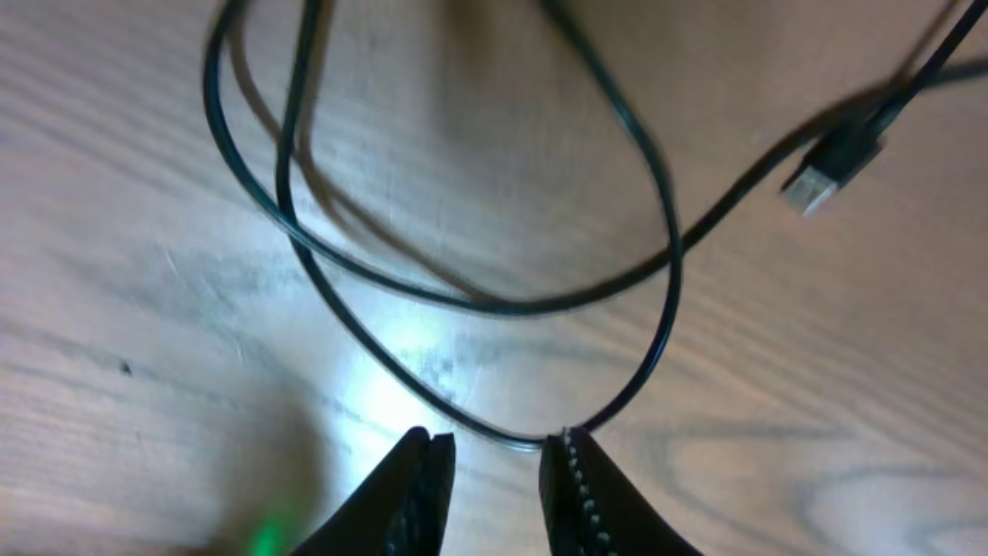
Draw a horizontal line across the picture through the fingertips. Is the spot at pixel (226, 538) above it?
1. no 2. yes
1
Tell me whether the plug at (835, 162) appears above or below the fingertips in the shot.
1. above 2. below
1
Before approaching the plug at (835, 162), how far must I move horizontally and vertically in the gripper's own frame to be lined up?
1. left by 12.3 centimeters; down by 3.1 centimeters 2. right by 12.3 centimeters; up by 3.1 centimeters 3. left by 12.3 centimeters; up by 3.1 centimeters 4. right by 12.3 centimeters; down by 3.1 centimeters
2
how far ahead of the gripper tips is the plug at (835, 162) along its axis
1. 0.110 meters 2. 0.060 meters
1
